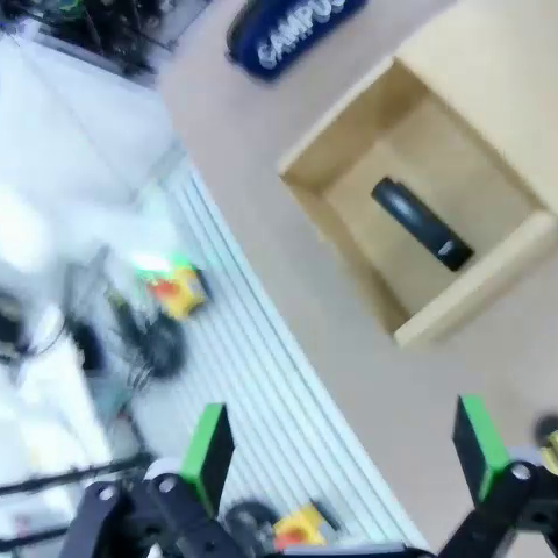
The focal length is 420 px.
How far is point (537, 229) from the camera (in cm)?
31.9
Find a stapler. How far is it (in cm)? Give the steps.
Position in the image: (421, 224)
Edges: (379, 183), (464, 262)
Apparent span = √((464 − 379)² + (262 − 183)²) = 116 px
True span ≈ 12.0 cm
Distance from the camera = focal length × true span ÷ apparent span = 420 × 12.0 ÷ 116 = 43.4 cm
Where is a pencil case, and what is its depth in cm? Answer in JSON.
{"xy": [295, 30], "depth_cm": 51.2}
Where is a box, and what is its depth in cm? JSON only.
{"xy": [485, 280], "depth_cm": 34.3}
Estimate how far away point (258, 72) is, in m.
0.548
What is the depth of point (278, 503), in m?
0.700
